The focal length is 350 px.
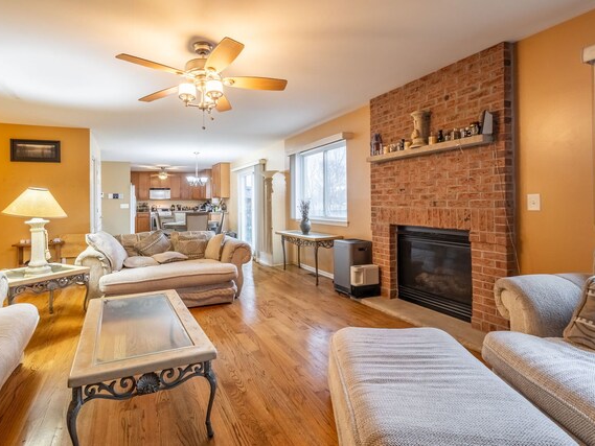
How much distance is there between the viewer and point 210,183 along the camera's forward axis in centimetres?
1131

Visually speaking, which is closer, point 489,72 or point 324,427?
point 324,427

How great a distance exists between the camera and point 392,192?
3.91 metres

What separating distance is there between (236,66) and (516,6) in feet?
7.07

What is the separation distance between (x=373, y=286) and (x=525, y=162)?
2096 millimetres

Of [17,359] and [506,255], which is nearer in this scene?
[17,359]

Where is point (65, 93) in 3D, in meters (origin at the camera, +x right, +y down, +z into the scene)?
(-2.47, -1.38, 3.74)

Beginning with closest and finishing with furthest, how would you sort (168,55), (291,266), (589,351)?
(589,351)
(168,55)
(291,266)

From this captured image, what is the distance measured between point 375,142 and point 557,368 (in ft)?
10.1

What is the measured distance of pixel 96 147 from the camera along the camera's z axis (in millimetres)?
6569

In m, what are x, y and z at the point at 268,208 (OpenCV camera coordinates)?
(-0.58, -0.29, 6.89)

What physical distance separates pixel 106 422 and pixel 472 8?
328 cm

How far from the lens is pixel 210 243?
4680 millimetres

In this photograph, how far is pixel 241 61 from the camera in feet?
9.86

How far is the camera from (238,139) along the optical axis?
6472mm

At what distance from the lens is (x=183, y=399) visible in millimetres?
2053

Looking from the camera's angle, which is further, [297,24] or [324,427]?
[297,24]

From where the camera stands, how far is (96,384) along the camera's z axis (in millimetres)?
1470

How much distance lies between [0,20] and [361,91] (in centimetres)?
310

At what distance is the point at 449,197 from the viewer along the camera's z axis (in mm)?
3226

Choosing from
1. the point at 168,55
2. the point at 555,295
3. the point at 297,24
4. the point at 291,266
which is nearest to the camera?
the point at 555,295

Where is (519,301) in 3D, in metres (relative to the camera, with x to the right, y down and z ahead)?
(1.19, 0.42, 1.84)

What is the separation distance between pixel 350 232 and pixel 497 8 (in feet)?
9.95
